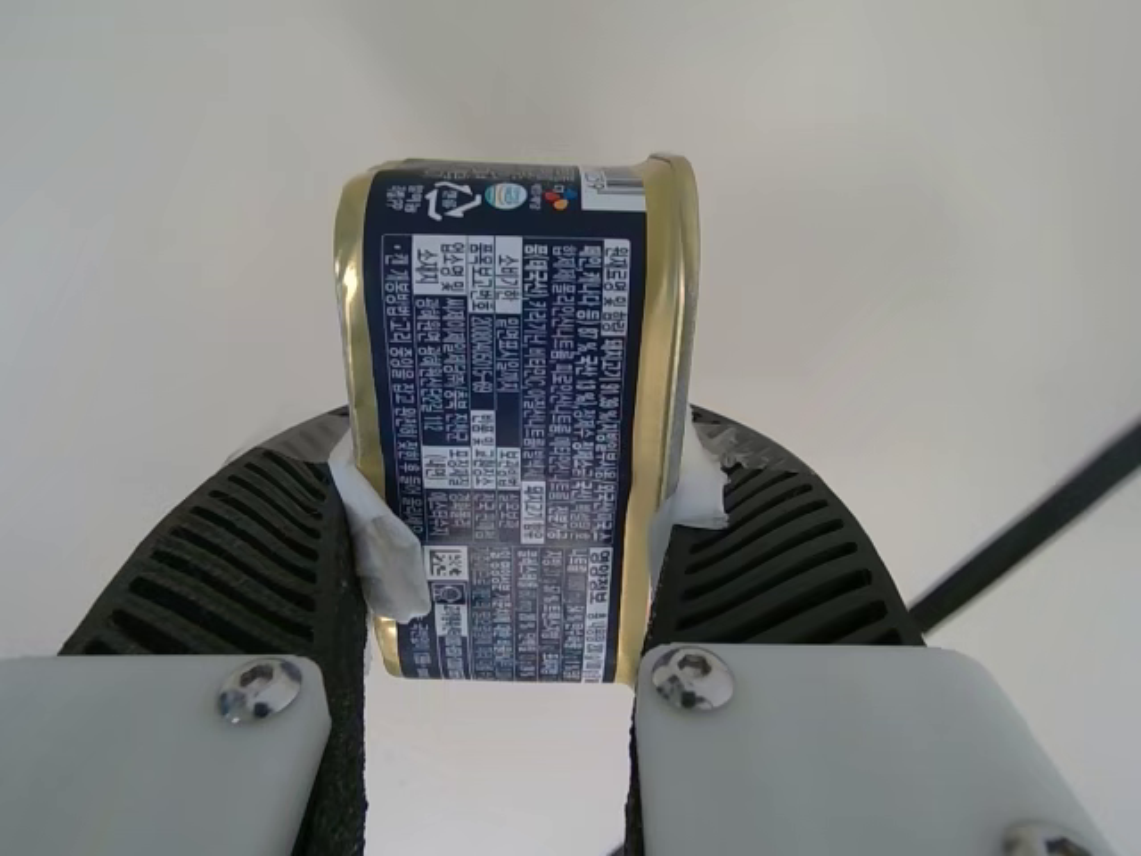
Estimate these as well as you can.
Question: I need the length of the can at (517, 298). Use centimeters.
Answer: 7.8 centimeters.

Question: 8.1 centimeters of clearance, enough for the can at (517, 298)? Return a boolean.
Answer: True

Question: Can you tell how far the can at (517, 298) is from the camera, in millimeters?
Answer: 89 millimeters.

